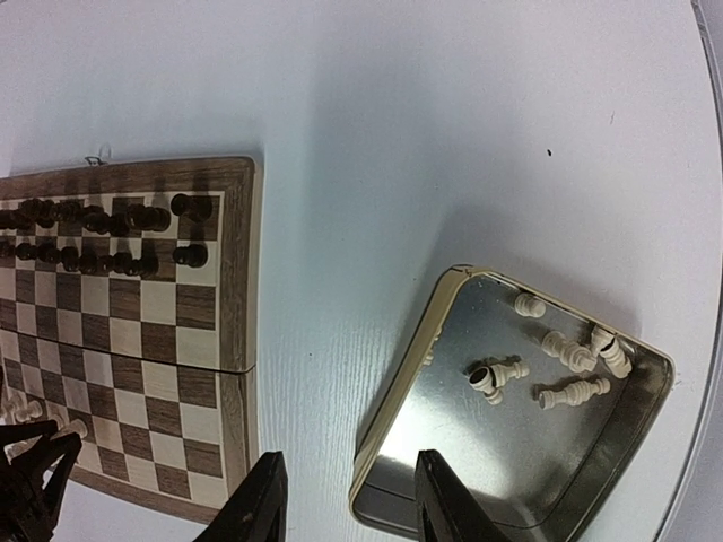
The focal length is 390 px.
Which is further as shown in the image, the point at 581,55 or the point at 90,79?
the point at 90,79

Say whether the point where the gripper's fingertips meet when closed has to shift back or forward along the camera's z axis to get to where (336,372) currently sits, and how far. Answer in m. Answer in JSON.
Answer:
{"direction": "forward", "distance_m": 0.177}

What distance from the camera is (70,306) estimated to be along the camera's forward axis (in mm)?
255

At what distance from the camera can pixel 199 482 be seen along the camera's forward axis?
256 millimetres

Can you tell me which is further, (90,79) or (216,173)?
(90,79)

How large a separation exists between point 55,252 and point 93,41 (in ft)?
0.679

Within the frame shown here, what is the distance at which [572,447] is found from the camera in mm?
259

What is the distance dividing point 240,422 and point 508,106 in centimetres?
29.8

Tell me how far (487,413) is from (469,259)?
11.6 centimetres

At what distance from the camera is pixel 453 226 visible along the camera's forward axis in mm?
260

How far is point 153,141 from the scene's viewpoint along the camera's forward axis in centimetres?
27.0

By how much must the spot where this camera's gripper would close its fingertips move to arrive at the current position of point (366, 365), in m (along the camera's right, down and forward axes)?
(0.010, 0.014, 0.175)

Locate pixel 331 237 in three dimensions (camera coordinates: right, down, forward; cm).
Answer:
(-1.5, -2.3, 26.5)

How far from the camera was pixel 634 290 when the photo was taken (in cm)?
25.3

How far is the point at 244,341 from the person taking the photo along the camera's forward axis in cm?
24.8

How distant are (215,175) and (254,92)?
0.246 ft

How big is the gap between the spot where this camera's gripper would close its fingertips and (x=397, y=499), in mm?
210

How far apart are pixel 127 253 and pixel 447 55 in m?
0.276

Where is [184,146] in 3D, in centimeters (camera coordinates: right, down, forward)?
(-12.9, -9.6, 26.8)

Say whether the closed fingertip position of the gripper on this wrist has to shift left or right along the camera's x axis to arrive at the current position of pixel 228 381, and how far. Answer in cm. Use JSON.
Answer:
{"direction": "left", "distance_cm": 8.4}

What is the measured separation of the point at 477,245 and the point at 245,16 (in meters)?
0.256

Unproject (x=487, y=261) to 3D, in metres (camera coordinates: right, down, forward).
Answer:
(0.093, -0.007, 0.260)

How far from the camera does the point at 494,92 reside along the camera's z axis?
0.253 meters

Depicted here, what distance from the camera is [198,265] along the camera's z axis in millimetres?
243
